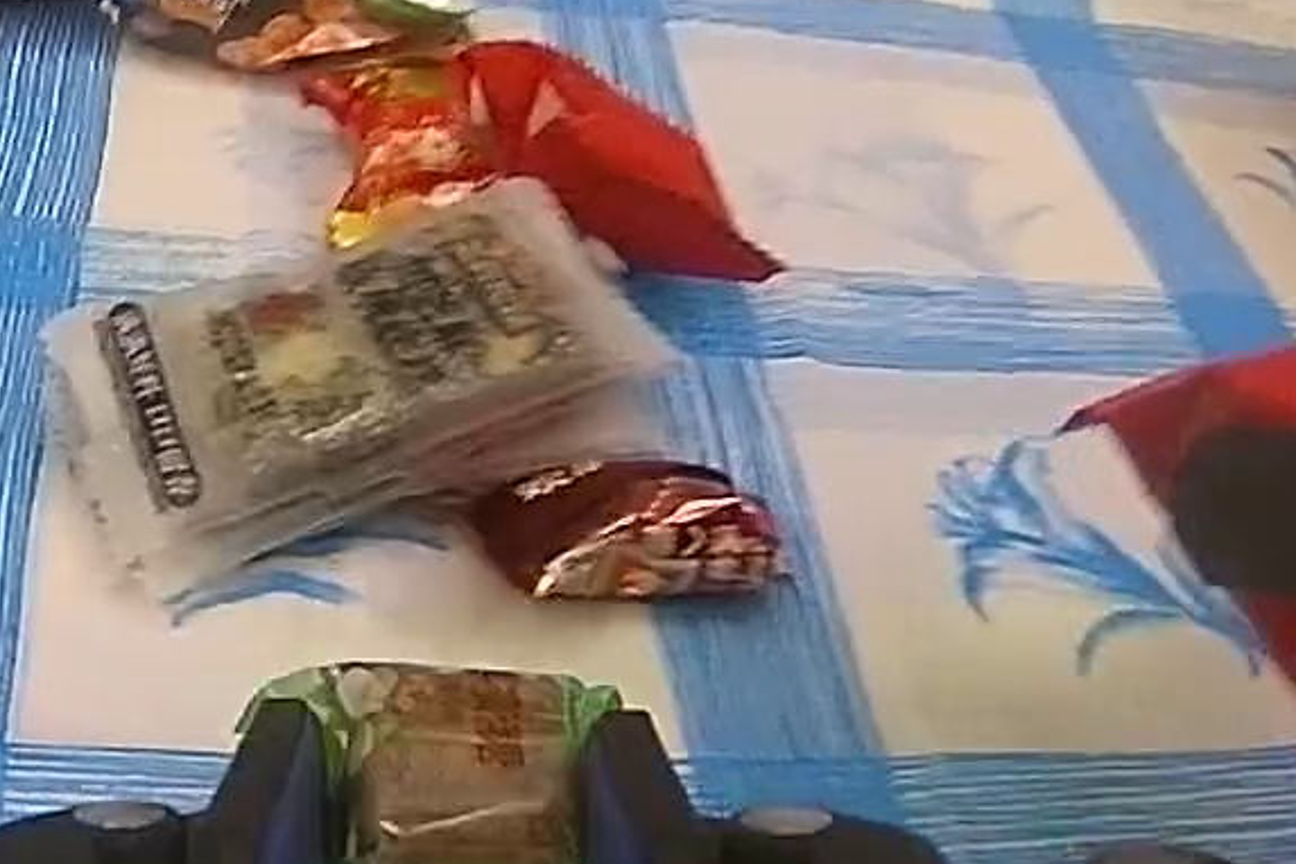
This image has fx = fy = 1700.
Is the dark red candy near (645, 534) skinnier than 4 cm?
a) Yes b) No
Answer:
a) Yes
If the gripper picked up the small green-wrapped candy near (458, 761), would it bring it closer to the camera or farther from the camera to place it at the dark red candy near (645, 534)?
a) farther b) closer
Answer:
a) farther
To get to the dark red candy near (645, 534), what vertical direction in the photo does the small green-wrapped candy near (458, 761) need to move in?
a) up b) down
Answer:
a) up
